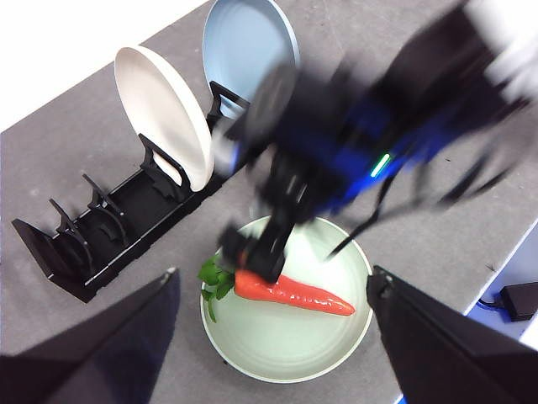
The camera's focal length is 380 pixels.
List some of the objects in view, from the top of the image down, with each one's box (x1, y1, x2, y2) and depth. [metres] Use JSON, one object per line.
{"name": "light blue plate", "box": [203, 0, 299, 118], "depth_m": 0.573}
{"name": "white plate", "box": [114, 46, 214, 191], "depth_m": 0.524}
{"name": "black dish rack", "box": [13, 82, 249, 303], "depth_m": 0.516}
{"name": "white plate", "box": [200, 218, 372, 383], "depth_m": 0.433}
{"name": "orange toy carrot", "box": [198, 257, 355, 322], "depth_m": 0.433}

